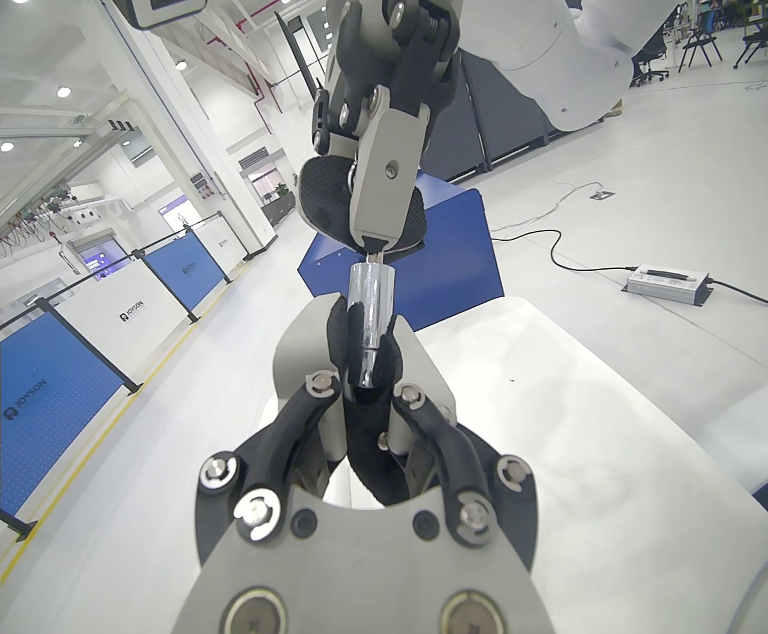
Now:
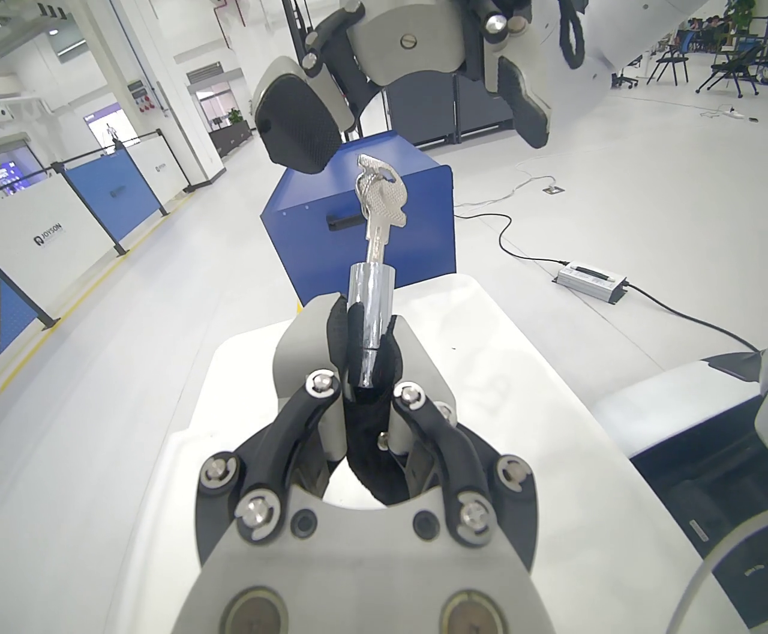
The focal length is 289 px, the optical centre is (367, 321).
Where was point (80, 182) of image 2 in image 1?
[157, 263]
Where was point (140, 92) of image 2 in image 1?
[201, 182]
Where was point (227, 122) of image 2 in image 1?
[276, 196]
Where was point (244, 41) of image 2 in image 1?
[283, 125]
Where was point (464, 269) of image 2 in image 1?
[513, 292]
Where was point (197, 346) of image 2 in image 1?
[258, 399]
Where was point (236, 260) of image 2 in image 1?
[290, 314]
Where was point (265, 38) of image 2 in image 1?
[300, 119]
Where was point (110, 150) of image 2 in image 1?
[181, 234]
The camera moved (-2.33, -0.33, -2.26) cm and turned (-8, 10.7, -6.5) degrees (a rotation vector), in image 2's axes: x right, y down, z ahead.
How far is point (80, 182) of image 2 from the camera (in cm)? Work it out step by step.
Same point in image 1: (157, 263)
Lens distortion: too large to triangulate
Depth by eye ≈ 314.1 cm
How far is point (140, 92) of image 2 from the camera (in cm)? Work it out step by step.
Same point in image 1: (201, 182)
Lens distortion: too large to triangulate
Depth by eye ≈ 436.6 cm
